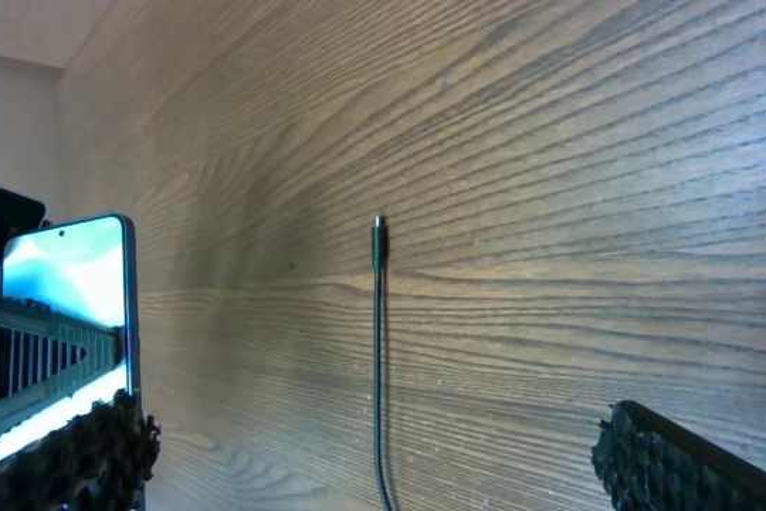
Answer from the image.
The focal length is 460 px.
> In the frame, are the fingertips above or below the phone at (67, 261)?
Below.
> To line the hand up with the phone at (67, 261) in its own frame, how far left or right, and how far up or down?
16.8 centimetres to the left, 3.2 centimetres down.
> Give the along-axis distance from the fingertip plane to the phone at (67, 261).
Roughly 14.3 centimetres.
